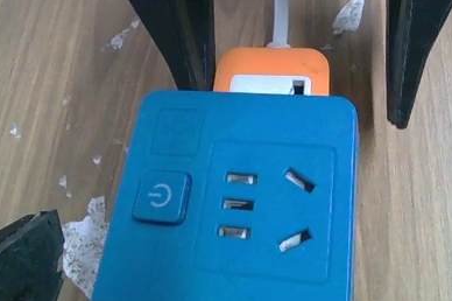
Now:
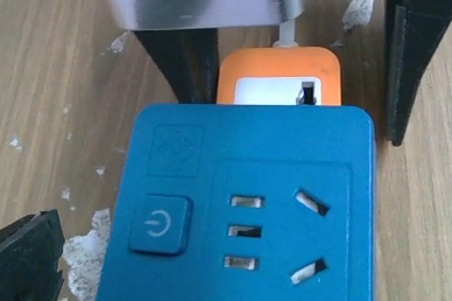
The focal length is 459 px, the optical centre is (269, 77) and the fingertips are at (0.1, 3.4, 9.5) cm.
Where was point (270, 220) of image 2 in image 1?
[262, 195]
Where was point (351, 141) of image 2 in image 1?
[336, 127]
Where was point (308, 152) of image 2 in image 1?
[297, 135]
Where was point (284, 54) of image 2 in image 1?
[277, 54]
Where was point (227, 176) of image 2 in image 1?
[224, 156]
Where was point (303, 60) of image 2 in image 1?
[295, 59]
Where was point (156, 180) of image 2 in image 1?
[159, 157]
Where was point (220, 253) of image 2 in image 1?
[215, 223]
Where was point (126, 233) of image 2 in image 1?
[130, 204]
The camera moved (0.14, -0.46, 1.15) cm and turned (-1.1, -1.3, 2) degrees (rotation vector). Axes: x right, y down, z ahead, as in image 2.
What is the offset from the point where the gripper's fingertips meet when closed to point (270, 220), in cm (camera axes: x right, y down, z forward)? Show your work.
Same point in image 1: (262, 195)
Lens distortion: small
Without the rotation = (262, 195) rotated by (1.1, 1.3, -2) degrees = (276, 186)
Parallax in y = 186 − 220 = -34 px
Pixels from centre = 186 − 77 = 109 px
Depth = (focal length × move down − pixels from centre × move ahead) / parallax = (459 × (-0.46) − 109 × 1.15) / (-34) = (-211.14 − 125.35) / (-34) = -336.49 / (-34) = 9.9 cm
Right of the camera = (x − centre x) × depth / focal length = (270 − 269) × 9.9 / 459 = 0.0 cm
Down from the camera = (y − centre y) × depth / focal length = (220 − 77) × 9.9 / 459 = 3.1 cm
From the fingertips = (right, down, depth) − fingertips = (0.0, 3.1, 9.9) − (0.1, 3.4, 9.5) = (-0.1, -0.3, 0.4) cm
If I closed now, would that point be between the fingertips? yes
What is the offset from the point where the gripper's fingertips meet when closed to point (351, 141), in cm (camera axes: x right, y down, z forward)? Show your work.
Same point in image 1: (336, 127)
Lens distortion: small
Without the rotation = (336, 127) rotated by (1.1, 1.3, -2) degrees = (348, 116)
Parallax in y = 116 − 141 = -25 px
Pixels from centre = 116 − 77 = 39 px
Depth = (focal length × move down − pixels from centre × move ahead) / parallax = (459 × (-0.46) − 39 × 1.15) / (-25) = (-211.14 − 44.85) / (-25) = -255.99 / (-25) = 10.2 cm
Right of the camera = (x − centre x) × depth / focal length = (351 − 269) × 10.2 / 459 = 1.8 cm
Down from the camera = (y − centre y) × depth / focal length = (141 − 77) × 10.2 / 459 = 1.4 cm
From the fingertips = (right, down, depth) − fingertips = (1.8, 1.4, 10.2) − (0.1, 3.4, 9.5) = (1.7, -2.0, 0.7) cm
If I closed now, would that point be between the fingertips? maybe
